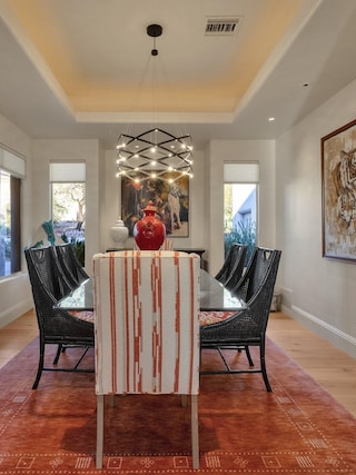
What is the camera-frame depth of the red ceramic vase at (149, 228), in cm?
290.6
